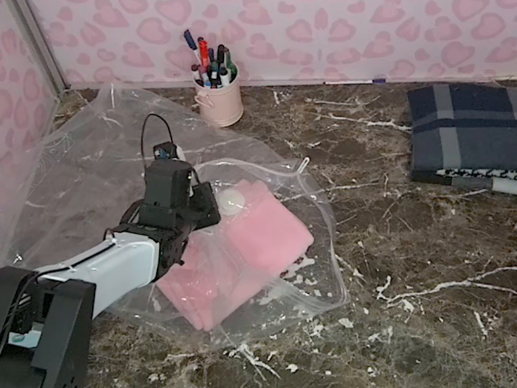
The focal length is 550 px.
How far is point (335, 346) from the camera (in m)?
0.87
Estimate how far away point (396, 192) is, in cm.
105.4
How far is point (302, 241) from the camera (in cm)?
95.8
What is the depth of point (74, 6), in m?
1.11
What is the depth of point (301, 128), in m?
1.16
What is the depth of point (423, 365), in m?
0.85
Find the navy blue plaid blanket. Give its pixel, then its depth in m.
(505, 126), 1.037 m
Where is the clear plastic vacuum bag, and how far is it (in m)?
(268, 256), 0.957 m
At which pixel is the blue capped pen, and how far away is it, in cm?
(187, 34), 108.8 cm
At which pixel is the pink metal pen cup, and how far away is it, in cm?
(223, 108), 112.5 cm
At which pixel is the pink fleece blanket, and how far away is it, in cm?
(257, 238), 97.3 cm
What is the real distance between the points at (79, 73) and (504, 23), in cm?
95.1
